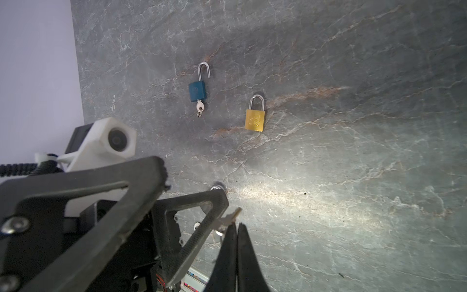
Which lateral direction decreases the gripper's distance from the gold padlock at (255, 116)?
Right.

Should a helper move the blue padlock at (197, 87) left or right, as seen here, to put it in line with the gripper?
Right.

